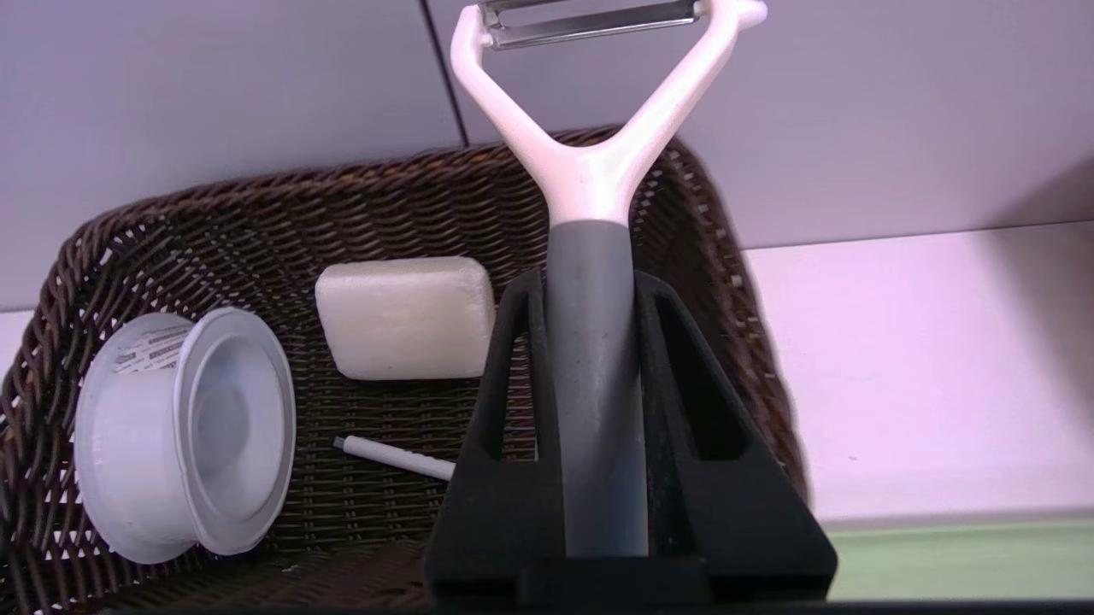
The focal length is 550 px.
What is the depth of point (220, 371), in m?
0.247
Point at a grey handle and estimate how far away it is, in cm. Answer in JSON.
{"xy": [591, 267], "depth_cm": 11.5}
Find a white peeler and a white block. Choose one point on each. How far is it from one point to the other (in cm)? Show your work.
White peeler: at (591, 176), depth ≈ 12.1 cm
White block: at (404, 308), depth ≈ 28.2 cm
Gap in the image plane ≈ 8.6 cm
Depth gap = 28.2 - 12.1 = 16.1 cm
Straight-line distance = √(gap in the image plane² + depth gap²) = √(8.6² + 16.1²) = 18.3 cm
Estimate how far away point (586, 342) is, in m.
0.111
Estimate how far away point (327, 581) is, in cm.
22.9
